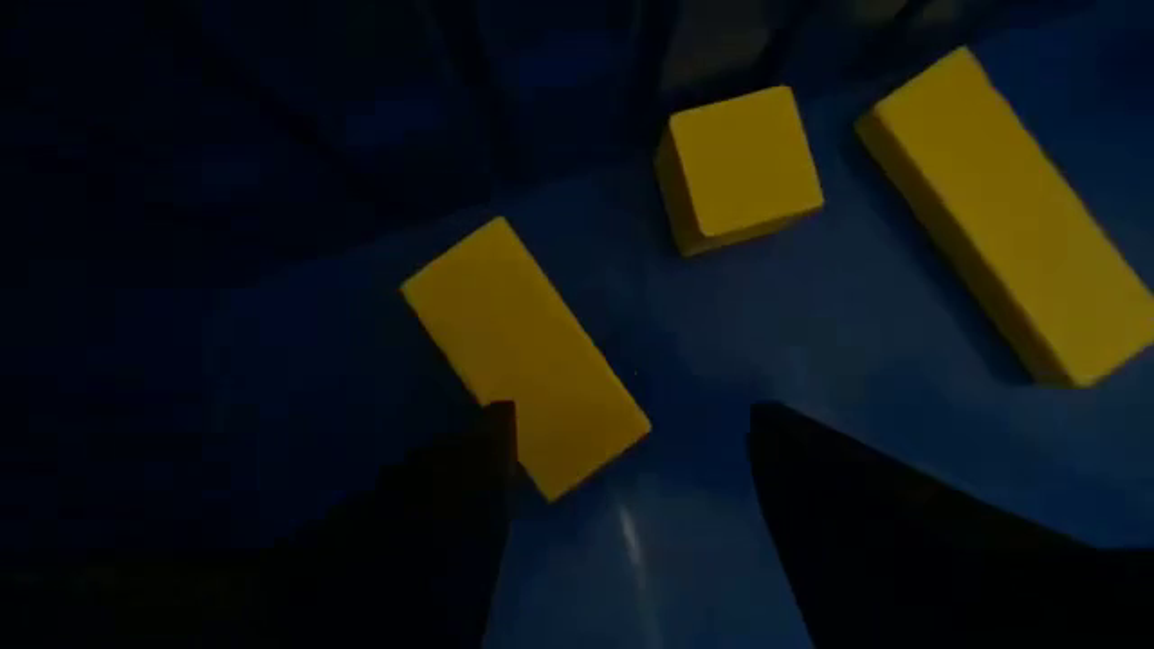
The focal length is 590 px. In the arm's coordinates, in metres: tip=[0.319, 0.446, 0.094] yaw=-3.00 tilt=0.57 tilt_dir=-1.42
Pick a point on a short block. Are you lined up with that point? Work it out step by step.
Short block: pixel (738, 166)
Where the gripper would land: (633, 433)
Offset right in the picture: about 0.024 m
Offset up in the picture: about 0.055 m
Picture right, in the arm's axes = (cos(yaw), sin(yaw)) = (cos(-3.00), sin(-3.00)) = (-0.990, -0.141)
Picture up, in the arm's axes = (-sin(yaw), cos(yaw)) = (0.141, -0.990)
Move = offset right * picture right + offset up * picture up = 0.024 * (-0.990, -0.141) + 0.055 * (0.141, -0.990) = (-0.016, -0.058) m
Goal = tip + move = (0.319, 0.446) + (-0.016, -0.058) = (0.303, 0.388) m
Distance to move = sqrt((-0.016)^2 + (-0.058)^2) = 0.060 m
Lined up (within 0.02 m)? 0.060 >= 0.02, so no
